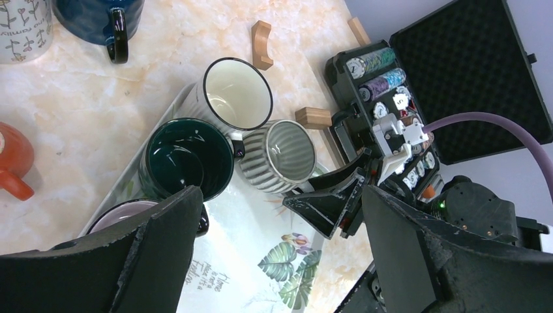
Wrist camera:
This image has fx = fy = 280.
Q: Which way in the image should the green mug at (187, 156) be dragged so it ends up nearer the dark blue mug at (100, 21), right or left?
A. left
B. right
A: A
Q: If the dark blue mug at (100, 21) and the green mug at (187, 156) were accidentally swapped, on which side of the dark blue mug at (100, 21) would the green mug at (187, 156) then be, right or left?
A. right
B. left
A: B
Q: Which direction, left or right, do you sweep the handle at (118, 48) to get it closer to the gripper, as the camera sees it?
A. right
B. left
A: A
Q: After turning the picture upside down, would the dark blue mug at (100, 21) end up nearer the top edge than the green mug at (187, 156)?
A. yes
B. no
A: B
